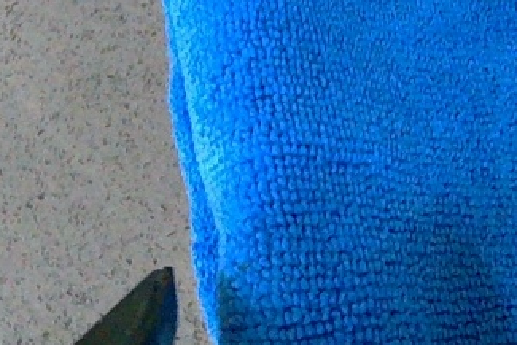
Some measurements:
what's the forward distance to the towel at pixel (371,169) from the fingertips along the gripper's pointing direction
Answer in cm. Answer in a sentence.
Along the gripper's pointing direction, the towel at pixel (371,169) lies ahead of the fingertips by 2.0 cm.
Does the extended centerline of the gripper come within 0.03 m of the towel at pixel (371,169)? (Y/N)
Y
